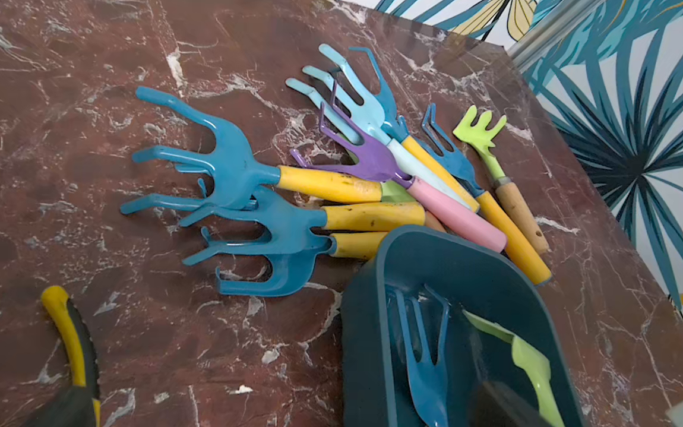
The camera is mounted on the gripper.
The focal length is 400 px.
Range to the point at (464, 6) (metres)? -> Approximately 0.650 m.
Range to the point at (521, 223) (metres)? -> Approximately 0.482 m.
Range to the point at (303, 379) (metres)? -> Approximately 0.275 m.
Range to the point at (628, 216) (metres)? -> Approximately 0.715 m.
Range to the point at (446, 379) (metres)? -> Approximately 0.335 m.
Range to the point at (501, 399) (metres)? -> Approximately 0.095 m.
